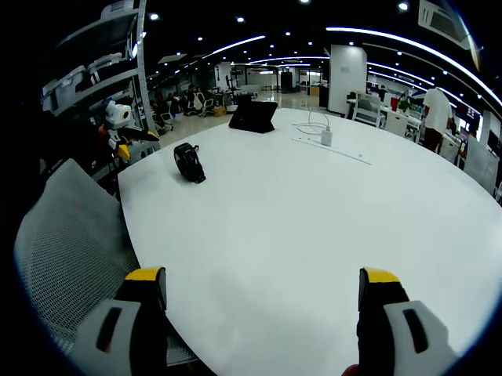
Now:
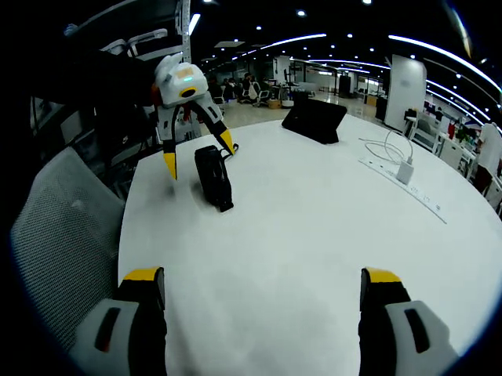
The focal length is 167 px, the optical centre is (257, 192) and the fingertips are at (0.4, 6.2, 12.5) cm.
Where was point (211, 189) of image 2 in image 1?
[189, 172]
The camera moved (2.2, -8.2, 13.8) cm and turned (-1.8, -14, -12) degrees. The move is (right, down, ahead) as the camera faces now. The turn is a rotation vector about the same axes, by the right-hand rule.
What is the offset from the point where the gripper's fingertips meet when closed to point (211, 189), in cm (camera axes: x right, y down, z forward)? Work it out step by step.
Match in image 1: (189, 172)
Lens distortion: too large to triangulate
Depth ~ 26.5 cm
Right of the camera ~ -7.5 cm
Down from the camera ~ -0.4 cm
Offset = (right, down, depth) - fingertips = (-7.5, -0.4, 26.5) - (0.4, 6.2, 12.5) = (-7.9, -6.6, 14.0) cm
Would closing now pinch that exact spot? no
